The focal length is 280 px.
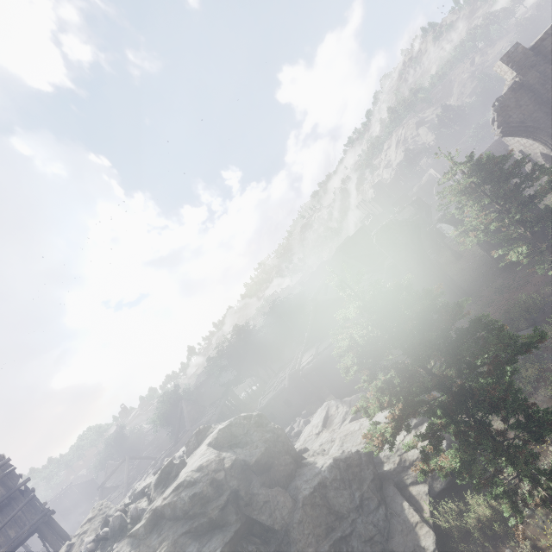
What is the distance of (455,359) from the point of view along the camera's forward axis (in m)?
6.88

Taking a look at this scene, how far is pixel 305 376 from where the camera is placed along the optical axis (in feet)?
71.3

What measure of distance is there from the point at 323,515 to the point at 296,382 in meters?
20.9

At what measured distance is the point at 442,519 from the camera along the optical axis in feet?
27.6

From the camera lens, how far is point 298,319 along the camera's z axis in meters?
43.6

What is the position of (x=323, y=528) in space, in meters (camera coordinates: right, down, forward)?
(1.54, 8.26, 9.04)

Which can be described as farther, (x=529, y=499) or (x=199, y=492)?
(x=199, y=492)

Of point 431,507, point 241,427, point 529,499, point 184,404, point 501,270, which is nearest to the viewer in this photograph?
point 529,499

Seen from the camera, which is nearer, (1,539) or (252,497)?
(252,497)

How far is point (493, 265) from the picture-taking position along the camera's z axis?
2262 centimetres

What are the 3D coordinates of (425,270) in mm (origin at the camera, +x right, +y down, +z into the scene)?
(11674, -437, 21531)

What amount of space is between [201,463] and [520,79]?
2925 cm

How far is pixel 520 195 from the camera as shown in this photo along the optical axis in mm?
13062

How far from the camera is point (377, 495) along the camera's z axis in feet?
32.5

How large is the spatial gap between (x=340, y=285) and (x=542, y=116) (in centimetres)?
2295

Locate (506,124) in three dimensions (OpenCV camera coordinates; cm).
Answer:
(1624, -1065, 1942)

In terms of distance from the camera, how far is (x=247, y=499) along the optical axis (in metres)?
9.37

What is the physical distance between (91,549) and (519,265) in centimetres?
2763

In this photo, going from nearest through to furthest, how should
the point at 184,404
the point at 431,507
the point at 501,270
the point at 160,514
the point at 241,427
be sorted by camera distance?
the point at 431,507, the point at 160,514, the point at 241,427, the point at 501,270, the point at 184,404

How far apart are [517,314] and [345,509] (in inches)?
518

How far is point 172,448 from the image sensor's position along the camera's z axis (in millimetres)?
31344

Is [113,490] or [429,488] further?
[113,490]

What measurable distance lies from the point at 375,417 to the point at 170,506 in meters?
9.66
